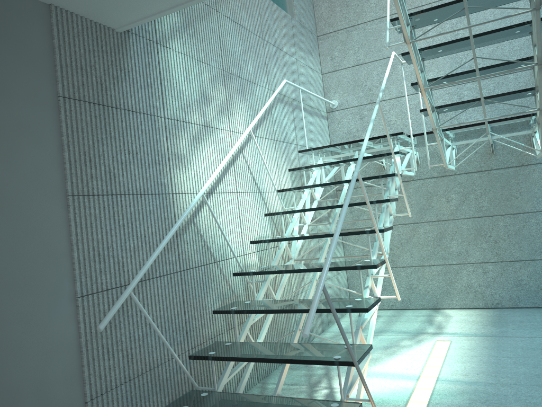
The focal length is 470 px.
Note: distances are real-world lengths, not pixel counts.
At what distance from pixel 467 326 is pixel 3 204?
3.38m

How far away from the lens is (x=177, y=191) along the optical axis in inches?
97.9

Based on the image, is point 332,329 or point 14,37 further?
point 332,329

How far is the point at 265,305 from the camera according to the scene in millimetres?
2420

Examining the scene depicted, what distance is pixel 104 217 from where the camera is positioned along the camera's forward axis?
2.02 m

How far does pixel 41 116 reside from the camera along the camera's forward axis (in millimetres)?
1821

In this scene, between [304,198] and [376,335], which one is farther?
[376,335]

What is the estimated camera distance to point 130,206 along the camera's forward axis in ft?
7.12

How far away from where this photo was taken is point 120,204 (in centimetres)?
212

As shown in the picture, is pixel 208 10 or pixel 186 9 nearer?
pixel 186 9

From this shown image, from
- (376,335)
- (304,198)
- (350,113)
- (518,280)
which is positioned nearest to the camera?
(304,198)

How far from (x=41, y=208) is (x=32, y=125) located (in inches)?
12.5

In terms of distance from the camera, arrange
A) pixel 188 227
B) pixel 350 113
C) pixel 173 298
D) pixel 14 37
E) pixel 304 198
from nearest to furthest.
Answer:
pixel 14 37 < pixel 173 298 < pixel 188 227 < pixel 304 198 < pixel 350 113

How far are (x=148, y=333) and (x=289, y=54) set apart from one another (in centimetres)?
280

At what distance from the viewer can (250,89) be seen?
3.39 m

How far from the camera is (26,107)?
177cm

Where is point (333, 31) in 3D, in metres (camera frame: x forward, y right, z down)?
(4.80, 0.64, -1.60)

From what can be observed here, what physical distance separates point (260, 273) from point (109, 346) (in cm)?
90

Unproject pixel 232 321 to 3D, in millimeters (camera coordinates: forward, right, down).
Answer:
(2785, -231, 799)

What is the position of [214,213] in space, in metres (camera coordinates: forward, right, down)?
(2.59, -0.31, 0.15)

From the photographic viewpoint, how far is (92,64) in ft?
6.80

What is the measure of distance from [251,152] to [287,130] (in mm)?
694

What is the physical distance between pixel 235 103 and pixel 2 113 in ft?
5.52
